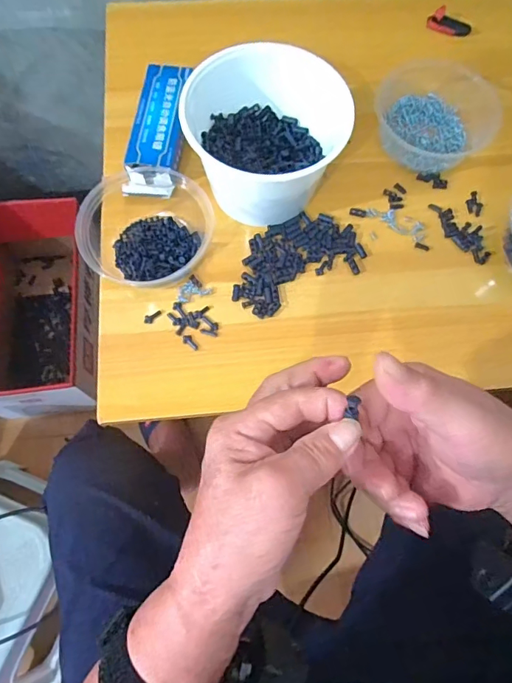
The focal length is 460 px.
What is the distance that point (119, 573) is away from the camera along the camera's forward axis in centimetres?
40.5

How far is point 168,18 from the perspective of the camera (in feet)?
2.112

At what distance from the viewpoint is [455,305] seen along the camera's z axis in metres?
0.498

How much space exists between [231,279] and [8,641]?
575 millimetres

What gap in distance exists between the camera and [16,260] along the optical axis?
1037 mm

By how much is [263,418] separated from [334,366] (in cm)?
6.6

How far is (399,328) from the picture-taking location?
19.20 inches

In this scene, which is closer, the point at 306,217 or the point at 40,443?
the point at 306,217

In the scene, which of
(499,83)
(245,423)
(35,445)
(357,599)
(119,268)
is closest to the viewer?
(245,423)

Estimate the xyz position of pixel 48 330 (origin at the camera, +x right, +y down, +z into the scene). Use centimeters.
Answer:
(-46.0, -2.5, 100.8)

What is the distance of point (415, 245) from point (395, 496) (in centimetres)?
34.9

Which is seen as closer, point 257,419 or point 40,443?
point 257,419

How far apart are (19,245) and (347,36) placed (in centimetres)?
80.2

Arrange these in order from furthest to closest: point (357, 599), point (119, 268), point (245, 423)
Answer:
point (119, 268)
point (357, 599)
point (245, 423)

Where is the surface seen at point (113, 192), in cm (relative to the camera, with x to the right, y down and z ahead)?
(-16.5, -17.3, 53.0)

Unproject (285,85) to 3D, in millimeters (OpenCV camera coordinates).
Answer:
(31, -275, 490)

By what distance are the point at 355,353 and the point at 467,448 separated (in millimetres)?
244

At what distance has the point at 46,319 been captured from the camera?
39.94 inches

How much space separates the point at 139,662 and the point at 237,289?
352 mm

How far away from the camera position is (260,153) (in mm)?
514

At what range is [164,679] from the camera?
0.212m

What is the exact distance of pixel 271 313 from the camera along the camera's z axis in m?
0.492

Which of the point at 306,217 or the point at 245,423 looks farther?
the point at 306,217
